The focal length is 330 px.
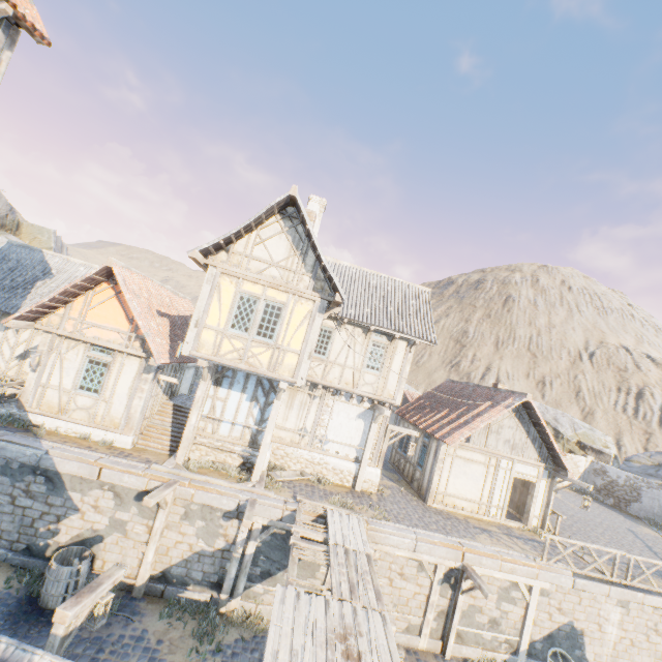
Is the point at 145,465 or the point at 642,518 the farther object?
the point at 642,518

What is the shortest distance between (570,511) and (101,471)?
1024 inches

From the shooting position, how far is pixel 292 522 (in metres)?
10.7

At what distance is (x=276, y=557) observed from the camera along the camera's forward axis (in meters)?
10.7

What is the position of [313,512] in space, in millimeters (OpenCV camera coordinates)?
(-561, 5969, 10883)

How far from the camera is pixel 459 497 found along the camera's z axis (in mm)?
15164

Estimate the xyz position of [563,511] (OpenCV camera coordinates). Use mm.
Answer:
(14525, 11290, 20703)

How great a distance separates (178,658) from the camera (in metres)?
8.45

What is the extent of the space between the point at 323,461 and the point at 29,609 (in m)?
9.64

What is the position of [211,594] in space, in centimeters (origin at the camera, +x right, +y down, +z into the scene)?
(-374, 825, 1038)

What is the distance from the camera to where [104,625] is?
8766mm

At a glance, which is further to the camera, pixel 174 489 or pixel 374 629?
pixel 174 489

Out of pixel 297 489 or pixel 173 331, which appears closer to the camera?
pixel 297 489

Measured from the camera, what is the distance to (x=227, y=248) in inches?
435

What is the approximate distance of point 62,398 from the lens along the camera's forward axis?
39.2 feet

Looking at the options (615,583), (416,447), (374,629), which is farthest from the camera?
(416,447)

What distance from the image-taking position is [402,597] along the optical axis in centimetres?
1109

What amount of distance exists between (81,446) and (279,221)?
1012 cm

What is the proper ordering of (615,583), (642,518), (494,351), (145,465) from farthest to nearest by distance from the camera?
(494,351) > (642,518) > (615,583) > (145,465)

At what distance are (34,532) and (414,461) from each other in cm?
1518

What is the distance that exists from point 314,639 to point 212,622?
5.67 metres

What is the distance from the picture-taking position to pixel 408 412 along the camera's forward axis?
2050cm

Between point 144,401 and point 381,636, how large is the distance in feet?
34.3
